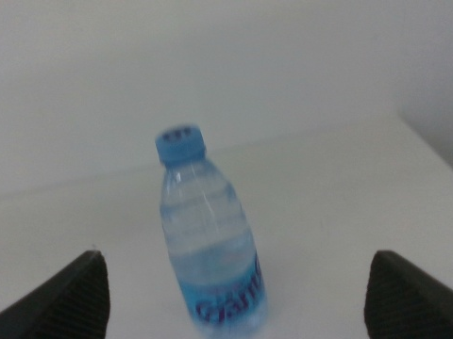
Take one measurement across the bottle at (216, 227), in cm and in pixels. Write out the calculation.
True size ≈ 6.0 cm
Edge pixels: (166, 240), (246, 220)
Size in the image = √((246 - 166)² + (240 - 220)²) = 82 px
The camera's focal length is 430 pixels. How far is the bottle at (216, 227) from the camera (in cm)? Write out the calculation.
Distance = focal length × true size / size in the image = 430 × 6.0 / 82 = 31.5 cm
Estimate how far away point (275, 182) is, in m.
0.533
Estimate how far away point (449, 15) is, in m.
0.564
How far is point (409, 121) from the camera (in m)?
0.639
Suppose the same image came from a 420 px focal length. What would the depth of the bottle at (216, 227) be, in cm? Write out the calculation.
Distance = focal length × true size / size in the image = 420 × 6.0 / 82 = 30.7 cm
